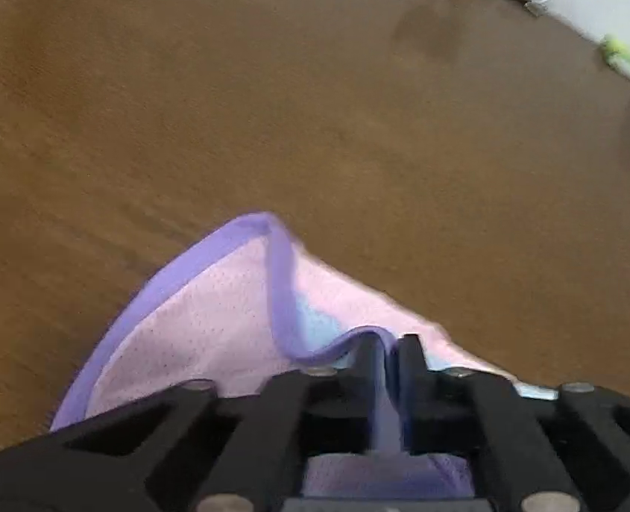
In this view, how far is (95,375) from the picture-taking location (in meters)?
0.157

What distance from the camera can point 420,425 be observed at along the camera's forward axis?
94 millimetres

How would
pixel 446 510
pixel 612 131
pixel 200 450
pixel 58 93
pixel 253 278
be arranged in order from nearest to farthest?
pixel 446 510 < pixel 200 450 < pixel 253 278 < pixel 58 93 < pixel 612 131

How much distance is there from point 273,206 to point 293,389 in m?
0.146

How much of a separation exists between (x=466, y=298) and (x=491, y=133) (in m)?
0.148

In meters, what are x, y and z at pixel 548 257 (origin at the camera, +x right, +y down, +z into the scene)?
(0.123, 0.002, 0.276)

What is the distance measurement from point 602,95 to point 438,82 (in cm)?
23.1

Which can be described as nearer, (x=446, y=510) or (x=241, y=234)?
(x=446, y=510)

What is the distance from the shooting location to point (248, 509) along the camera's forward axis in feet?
0.215

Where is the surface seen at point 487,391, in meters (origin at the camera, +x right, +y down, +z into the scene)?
(0.030, 0.024, 0.093)

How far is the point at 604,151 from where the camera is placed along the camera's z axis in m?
0.389

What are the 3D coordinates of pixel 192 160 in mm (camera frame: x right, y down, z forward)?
(-53, -40, 234)

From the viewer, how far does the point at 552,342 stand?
237 millimetres

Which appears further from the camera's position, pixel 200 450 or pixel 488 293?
pixel 488 293

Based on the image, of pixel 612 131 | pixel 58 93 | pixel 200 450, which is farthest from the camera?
pixel 612 131

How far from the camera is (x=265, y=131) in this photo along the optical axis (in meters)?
0.262

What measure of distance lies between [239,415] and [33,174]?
15.8 cm

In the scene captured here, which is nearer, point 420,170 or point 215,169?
point 215,169

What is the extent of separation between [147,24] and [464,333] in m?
0.235

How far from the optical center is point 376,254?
0.237m

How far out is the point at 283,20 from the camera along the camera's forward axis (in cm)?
33.8

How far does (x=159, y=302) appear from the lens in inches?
7.06

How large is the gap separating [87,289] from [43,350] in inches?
1.10
